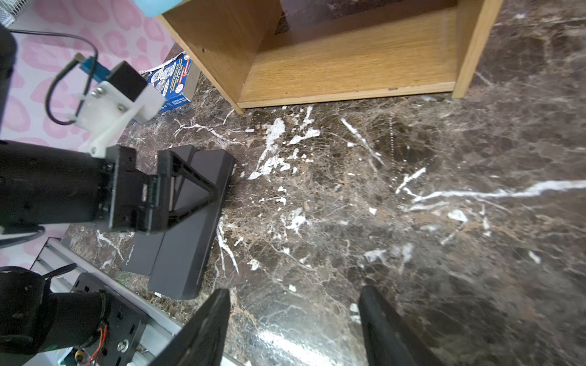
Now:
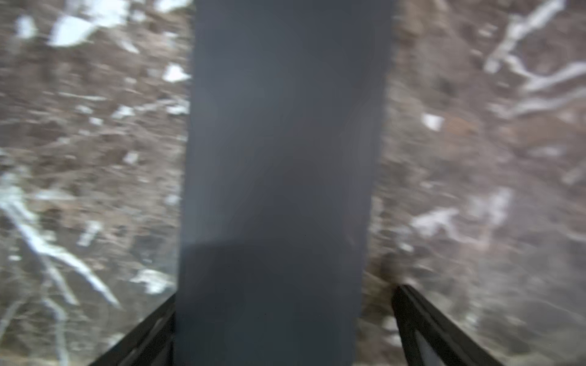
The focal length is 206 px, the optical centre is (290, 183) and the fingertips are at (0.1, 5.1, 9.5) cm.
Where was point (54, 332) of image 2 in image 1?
[213, 281]
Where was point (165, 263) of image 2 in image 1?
[260, 257]
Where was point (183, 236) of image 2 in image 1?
[269, 247]
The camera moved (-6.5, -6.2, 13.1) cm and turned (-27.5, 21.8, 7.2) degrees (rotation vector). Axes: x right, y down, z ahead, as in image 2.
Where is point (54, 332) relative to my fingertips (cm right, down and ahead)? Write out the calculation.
In image 1: (213, 281)
Lens distortion: small
With the camera's turn undone = (213, 281) rotated by (27.5, -21.8, -7.2) degrees = (130, 199)
Parallax in y = 199 - 332 = -133 px
Pixels from centre = 199 - 183 = 16 px
Depth = (focal length × move down - pixels from centre × move ahead) / parallax = (206 × (-6.2) - 16 × 13.1) / (-133) = (-1277.2 - 209.6) / (-133) = -1486.8 / (-133) = 11.2 cm
Right of the camera ≈ -12.9 cm
Down from the camera ≈ 7.6 cm
From the fingertips = (right, down, depth) - fingertips = (-12.9, 7.6, 11.2) - (0.1, 5.1, 9.5) = (-13.0, 2.5, 1.7) cm
Between the fingers? no
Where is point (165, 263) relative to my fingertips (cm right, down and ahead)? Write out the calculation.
In image 1: (260, 257)
Lens distortion: small
With the camera's turn undone = (260, 257) rotated by (27.5, -21.8, -7.2) degrees = (178, 166)
Parallax in y = 166 - 263 = -97 px
Pixels from centre = 166 - 183 = -17 px
Depth = (focal length × move down - pixels from centre × move ahead) / parallax = (206 × (-6.2) - (-17) × 13.1) / (-97) = (-1277.2 - (-222.7)) / (-97) = -1054.5 / (-97) = 10.9 cm
Right of the camera ≈ -6.6 cm
Down from the camera ≈ 3.9 cm
From the fingertips = (right, down, depth) - fingertips = (-6.6, 3.9, 10.9) - (0.1, 5.1, 9.5) = (-6.7, -1.2, 1.4) cm
Between the fingers? no
